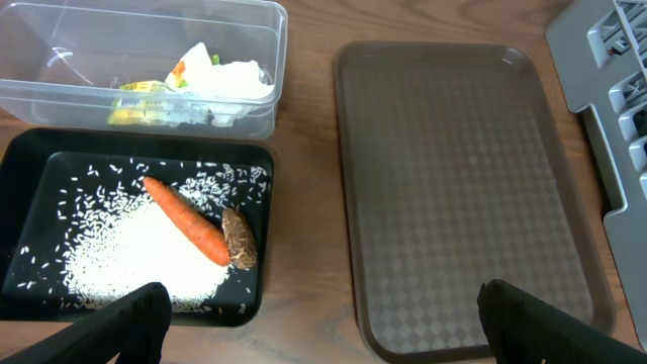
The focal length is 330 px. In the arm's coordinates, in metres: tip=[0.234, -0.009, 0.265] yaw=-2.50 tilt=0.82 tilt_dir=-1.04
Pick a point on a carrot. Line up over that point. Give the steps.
Carrot: at (196, 228)
Spot straight below the gripper: (292, 302)
Gap right in the picture ≈ -0.104 m
Gap up in the picture ≈ 0.071 m
Picture right, in the arm's axes = (cos(yaw), sin(yaw)) = (cos(-2.50), sin(-2.50)) = (-0.801, -0.598)
Picture up, in the arm's axes = (-sin(yaw), cos(yaw)) = (0.598, -0.801)
Move = gap right · picture right + gap up · picture up = -0.104 · (-0.801, -0.598) + 0.071 · (0.598, -0.801) = (0.126, 0.005) m
Target = tip + move = (0.234, -0.009) + (0.126, 0.005) = (0.360, -0.004) m
Distance to move = √(0.126² + 0.005²) = 0.126 m
Lined up already (within 0.02 m)? 0.126 ≥ 0.02, so no
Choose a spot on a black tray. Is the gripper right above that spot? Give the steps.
Black tray: at (51, 155)
Spot straight below the gripper: (292, 302)
Gap right in the picture ≈ -0.284 m
Gap up in the picture ≈ 0.153 m
Picture right, in the arm's axes = (cos(yaw), sin(yaw)) = (cos(-2.50), sin(-2.50)) = (-0.801, -0.598)
Picture up, in the arm's axes = (-sin(yaw), cos(yaw)) = (0.598, -0.801)
Move = gap right · picture right + gap up · picture up = -0.284 · (-0.801, -0.598) + 0.153 · (0.598, -0.801) = (0.319, 0.047) m
Target = tip + move = (0.234, -0.009) + (0.319, 0.047) = (0.553, 0.038) m
Distance to move = √(0.319² + 0.047²) = 0.322 m
Lined up (within 0.02 m)? 0.322 ≥ 0.02, so no
